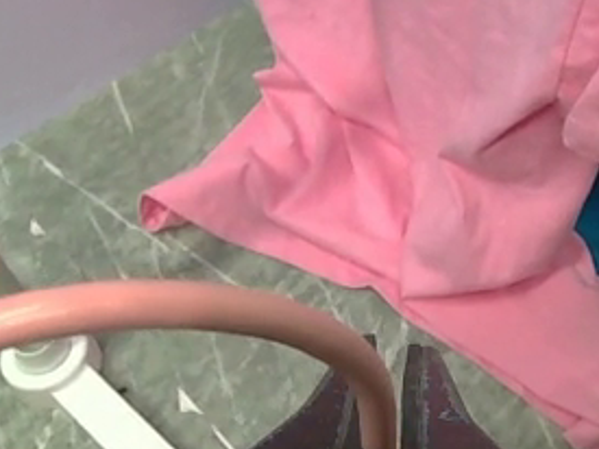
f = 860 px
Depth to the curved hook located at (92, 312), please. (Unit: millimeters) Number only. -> 91
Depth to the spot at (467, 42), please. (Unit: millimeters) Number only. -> 526
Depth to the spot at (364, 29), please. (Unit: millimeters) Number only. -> 629
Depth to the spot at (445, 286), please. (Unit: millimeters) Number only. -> 554
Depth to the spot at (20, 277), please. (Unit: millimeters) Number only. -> 655
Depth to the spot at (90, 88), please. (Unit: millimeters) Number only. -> 755
